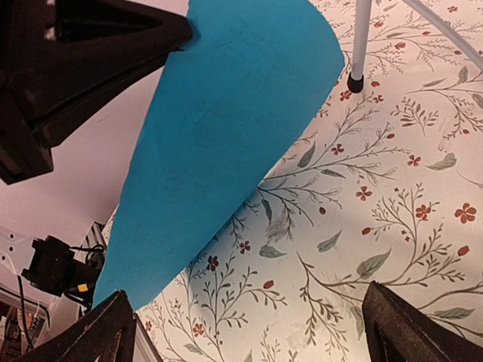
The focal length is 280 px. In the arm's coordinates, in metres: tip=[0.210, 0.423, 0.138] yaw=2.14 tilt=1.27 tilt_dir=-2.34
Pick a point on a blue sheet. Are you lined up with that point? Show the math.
Blue sheet: at (238, 95)
Spot straight below the gripper: (355, 331)
Error right in the image ~ 0.012 m, after correcting for the viewing angle (in raw pixels, the point is left of the landing spot)
Error up in the image ~ 0.099 m
Image right, in the arm's axes = (cos(yaw), sin(yaw)) = (cos(2.14), sin(2.14)) = (-0.539, 0.842)
Image up, in the arm's axes = (-sin(yaw), cos(yaw)) = (-0.842, -0.539)
Move = error right * image right + error up * image up = 0.012 * (-0.539, 0.842) + 0.099 * (-0.842, -0.539) = (-0.090, -0.043) m
Goal = tip + move = (0.210, 0.423) + (-0.090, -0.043) = (0.120, 0.380) m
Distance to move = sqrt((-0.090)**2 + (-0.043)**2) = 0.100 m
Lined up (within 0.02 m)? 0.100 >= 0.02, so no
